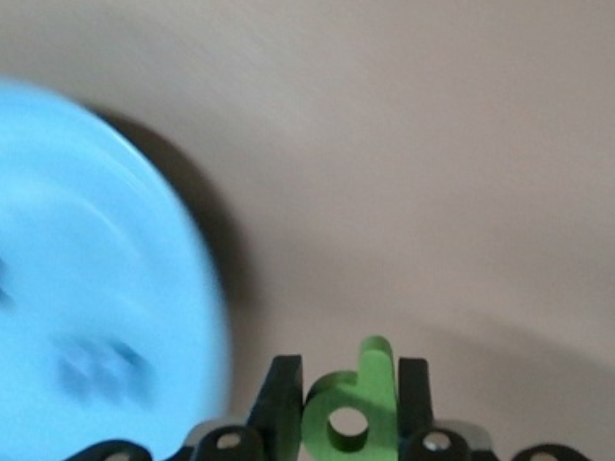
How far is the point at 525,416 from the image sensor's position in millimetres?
240

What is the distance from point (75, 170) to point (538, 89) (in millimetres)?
188

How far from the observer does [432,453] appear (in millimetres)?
116

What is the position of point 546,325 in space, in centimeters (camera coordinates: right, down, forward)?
(9.1, 3.7, 23.4)

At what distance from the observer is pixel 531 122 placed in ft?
0.748

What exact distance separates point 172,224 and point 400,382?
0.130 m

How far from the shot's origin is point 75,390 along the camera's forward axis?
11.14 inches

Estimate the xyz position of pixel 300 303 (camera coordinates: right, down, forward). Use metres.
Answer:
(-0.002, 0.029, 0.259)

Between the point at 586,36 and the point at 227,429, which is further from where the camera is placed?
the point at 586,36

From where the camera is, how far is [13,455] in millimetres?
294

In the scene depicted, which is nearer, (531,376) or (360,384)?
(360,384)

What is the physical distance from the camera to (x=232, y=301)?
0.875 ft

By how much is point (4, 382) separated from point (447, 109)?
0.728ft

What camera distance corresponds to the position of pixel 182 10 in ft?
0.857

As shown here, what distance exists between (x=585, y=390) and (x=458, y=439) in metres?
0.137

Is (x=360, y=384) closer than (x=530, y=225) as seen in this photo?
Yes

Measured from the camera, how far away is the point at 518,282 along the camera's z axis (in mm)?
235
